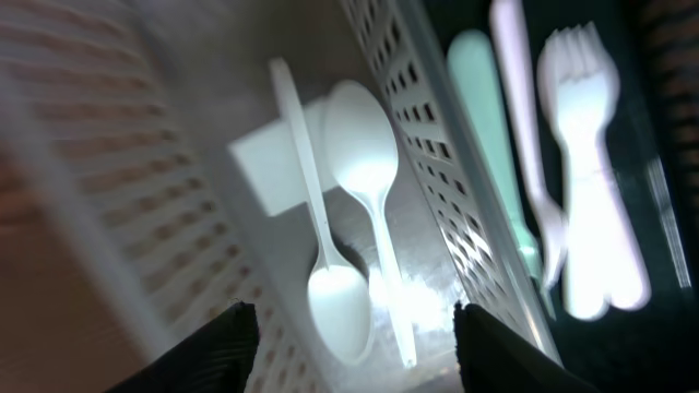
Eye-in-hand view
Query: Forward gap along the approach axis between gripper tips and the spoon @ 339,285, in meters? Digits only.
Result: 0.094
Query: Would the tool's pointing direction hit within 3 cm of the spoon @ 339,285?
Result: no
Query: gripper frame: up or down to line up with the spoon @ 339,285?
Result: down
